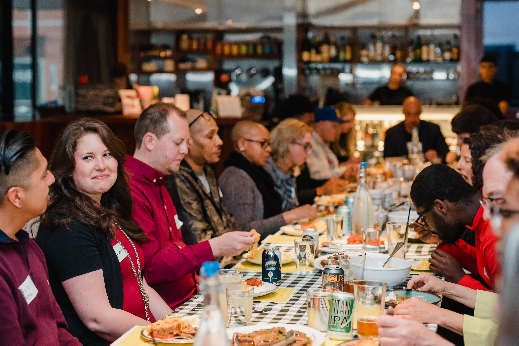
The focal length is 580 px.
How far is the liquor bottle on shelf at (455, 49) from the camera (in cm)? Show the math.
Edge pixels: (455, 34), (455, 61)
Actual size across the view: about 38.7 cm
Size in pixels = 61 - 34 = 27 px
Depth = focal length * actual size / size in pixels = 580 * 38.7 / 27 = 831.3 cm
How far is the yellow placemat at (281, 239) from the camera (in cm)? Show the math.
Edge pixels: (261, 242), (301, 237)
Actual size across the view: about 21.7 cm
Size in pixels = sqrt((301 - 261)^2 + (242 - 237)^2) = 40 px
Depth = focal length * actual size / size in pixels = 580 * 21.7 / 40 = 314.6 cm
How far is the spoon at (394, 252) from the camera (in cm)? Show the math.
Edge pixels: (404, 242), (381, 267)
Actual size across the view: about 13.2 cm
Size in pixels = sqrt((404 - 381)^2 + (267 - 242)^2) = 34 px
Depth = focal length * actual size / size in pixels = 580 * 13.2 / 34 = 225.2 cm
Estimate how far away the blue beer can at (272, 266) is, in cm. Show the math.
Edge pixels: (275, 247), (275, 285)
Actual size across the view: about 14.3 cm
Size in pixels = 285 - 247 = 38 px
Depth = focal length * actual size / size in pixels = 580 * 14.3 / 38 = 218.3 cm
